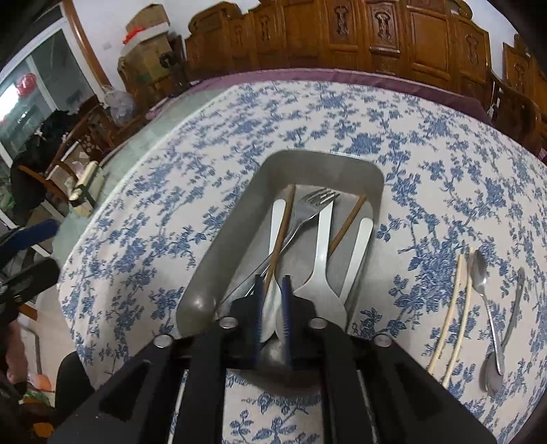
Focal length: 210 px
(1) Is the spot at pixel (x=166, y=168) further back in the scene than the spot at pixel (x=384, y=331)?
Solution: Yes
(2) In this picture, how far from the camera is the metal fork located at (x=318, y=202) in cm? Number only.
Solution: 20.6
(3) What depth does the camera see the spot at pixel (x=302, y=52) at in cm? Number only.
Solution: 86.7
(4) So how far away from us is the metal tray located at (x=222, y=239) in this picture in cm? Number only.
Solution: 18.0
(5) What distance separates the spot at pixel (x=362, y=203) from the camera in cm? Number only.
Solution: 21.6
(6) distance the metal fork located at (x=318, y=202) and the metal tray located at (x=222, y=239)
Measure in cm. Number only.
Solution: 10.0
